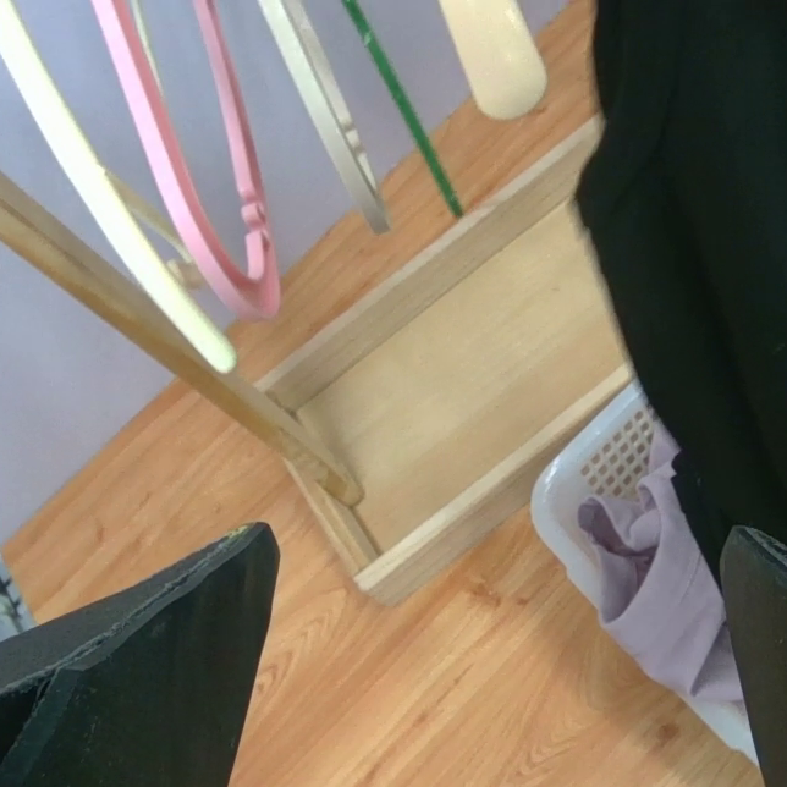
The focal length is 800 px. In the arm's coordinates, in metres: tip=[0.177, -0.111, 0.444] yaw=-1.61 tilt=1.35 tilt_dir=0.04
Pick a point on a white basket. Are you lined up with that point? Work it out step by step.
White basket: at (587, 479)
Where the gripper would land, going straight down: (709, 759)
Error right in the picture ≈ -0.056 m
Error up in the picture ≈ 0.171 m
Picture right, in the arm's axes = (cos(yaw), sin(yaw)) = (cos(-1.61), sin(-1.61)) = (-0.039, -0.999)
Picture up, in the arm's axes = (-sin(yaw), cos(yaw)) = (0.999, -0.039)
Move = error right × picture right + error up × picture up = -0.056 × (-0.039, -0.999) + 0.171 × (0.999, -0.039) = (0.173, 0.049) m
Goal = tip + move = (0.177, -0.111) + (0.173, 0.049) = (0.350, -0.062) m
Distance to move = √(0.173² + 0.049²) = 0.180 m
Lined up (within 0.02 m)? 0.180 ≥ 0.02, so no
